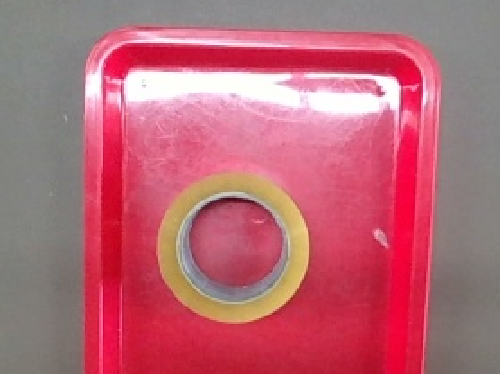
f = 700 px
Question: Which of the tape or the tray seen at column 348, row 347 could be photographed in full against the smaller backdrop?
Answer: The tape.

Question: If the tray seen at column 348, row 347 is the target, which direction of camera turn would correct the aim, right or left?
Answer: Right.

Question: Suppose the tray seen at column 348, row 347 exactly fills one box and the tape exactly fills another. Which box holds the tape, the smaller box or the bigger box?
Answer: The smaller box.

